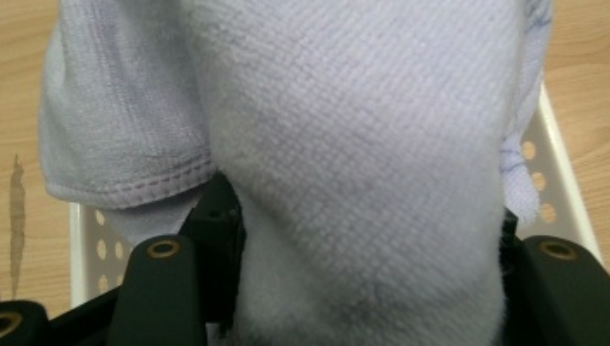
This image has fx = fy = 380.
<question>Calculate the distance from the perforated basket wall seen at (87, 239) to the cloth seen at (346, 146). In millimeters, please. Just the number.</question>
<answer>133</answer>
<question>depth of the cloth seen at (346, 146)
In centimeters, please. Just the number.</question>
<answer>6.4</answer>
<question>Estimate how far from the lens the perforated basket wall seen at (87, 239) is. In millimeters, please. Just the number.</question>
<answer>150</answer>
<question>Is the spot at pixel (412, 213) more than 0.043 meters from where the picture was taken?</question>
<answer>Yes.</answer>
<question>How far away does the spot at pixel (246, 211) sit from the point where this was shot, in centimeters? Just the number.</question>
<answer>8.0</answer>
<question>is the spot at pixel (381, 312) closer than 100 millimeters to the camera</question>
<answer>Yes.</answer>
